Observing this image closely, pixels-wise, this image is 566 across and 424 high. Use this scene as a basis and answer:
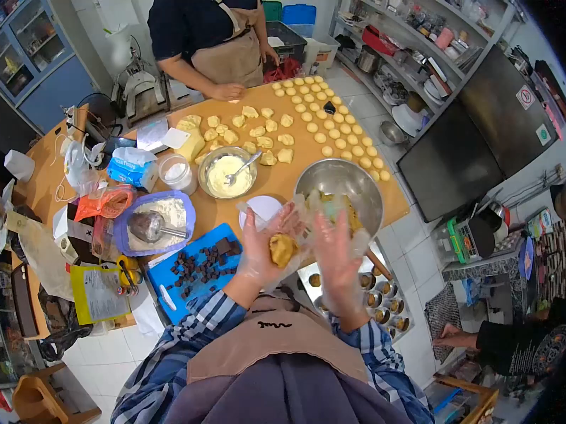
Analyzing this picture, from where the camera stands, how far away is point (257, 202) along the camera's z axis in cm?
59.5

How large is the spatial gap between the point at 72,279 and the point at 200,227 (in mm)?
411

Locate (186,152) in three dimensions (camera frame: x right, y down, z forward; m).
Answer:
(-0.317, -0.202, 0.652)

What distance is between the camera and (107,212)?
409 mm

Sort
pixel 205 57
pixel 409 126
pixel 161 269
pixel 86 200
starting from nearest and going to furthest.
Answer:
pixel 86 200 → pixel 161 269 → pixel 205 57 → pixel 409 126

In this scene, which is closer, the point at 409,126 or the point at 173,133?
the point at 173,133

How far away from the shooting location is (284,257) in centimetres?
34.9

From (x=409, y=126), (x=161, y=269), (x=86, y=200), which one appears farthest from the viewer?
(x=409, y=126)

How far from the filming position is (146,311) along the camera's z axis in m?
0.503

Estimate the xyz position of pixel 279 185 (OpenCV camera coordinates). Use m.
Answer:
(-0.009, -0.080, 0.656)

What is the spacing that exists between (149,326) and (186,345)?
354 millimetres

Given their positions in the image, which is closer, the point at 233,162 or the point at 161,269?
the point at 161,269

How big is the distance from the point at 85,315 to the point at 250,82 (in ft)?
3.289

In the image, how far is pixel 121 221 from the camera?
20.78 inches

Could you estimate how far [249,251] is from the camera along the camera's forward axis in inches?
13.25

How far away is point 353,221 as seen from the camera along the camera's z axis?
605mm

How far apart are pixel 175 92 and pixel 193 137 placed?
49.37 inches

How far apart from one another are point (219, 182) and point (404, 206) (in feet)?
2.086

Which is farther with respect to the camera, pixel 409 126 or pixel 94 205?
pixel 409 126

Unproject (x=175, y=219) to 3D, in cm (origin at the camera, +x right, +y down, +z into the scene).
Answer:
(-30.2, 2.0, 55.8)

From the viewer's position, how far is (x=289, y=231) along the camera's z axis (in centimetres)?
40.2

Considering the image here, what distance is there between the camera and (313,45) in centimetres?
163.5

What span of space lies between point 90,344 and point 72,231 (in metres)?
1.345
